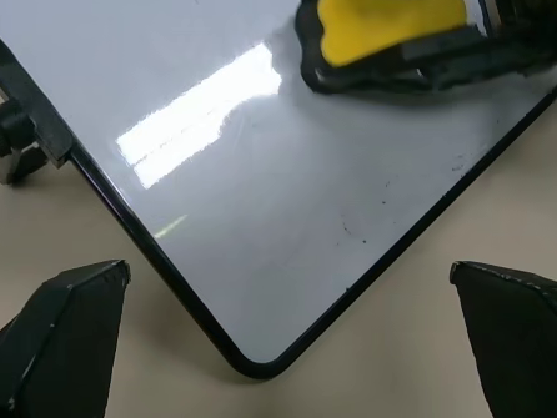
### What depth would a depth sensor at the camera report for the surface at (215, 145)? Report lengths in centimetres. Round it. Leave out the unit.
16

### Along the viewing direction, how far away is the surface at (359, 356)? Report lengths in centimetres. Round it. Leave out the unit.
17

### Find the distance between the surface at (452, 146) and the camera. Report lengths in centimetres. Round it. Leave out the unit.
20

